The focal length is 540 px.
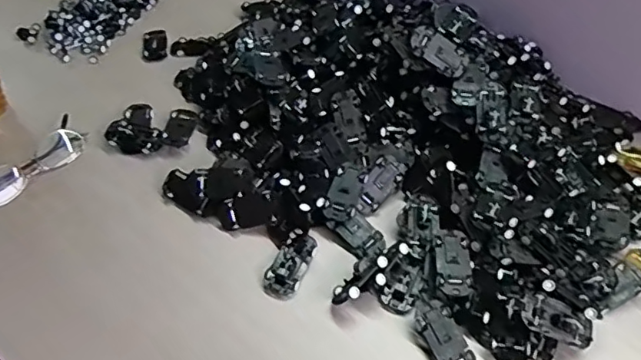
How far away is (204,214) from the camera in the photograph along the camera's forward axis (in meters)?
0.533

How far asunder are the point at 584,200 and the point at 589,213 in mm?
13

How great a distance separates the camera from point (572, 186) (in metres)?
0.530

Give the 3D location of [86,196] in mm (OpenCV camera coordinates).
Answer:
(-239, 17, 559)

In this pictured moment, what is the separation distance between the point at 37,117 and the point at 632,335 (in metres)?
0.639

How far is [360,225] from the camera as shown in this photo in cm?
52.0

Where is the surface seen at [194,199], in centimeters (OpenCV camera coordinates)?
(-12.4, 1.9, 53.6)

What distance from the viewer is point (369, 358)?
451 mm

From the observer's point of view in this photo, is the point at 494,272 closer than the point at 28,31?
Yes

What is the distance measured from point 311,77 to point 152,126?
18.6cm

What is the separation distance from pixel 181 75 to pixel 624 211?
51.2cm

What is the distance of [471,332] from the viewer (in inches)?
18.16

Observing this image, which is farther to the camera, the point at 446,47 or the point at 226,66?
the point at 226,66

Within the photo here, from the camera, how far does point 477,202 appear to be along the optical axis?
50.7cm

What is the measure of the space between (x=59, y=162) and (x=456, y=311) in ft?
1.444

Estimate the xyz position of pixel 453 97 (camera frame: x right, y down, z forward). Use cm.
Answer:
(13.5, -8.3, 54.6)

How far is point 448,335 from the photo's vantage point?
1.482ft

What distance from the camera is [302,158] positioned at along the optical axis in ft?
1.740

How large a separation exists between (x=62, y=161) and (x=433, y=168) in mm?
393

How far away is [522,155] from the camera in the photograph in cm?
53.6

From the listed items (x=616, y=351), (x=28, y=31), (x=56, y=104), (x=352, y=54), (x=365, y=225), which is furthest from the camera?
(x=28, y=31)

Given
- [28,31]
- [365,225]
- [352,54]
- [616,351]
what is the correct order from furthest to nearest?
[28,31] > [352,54] > [365,225] > [616,351]

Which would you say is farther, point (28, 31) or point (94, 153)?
point (28, 31)
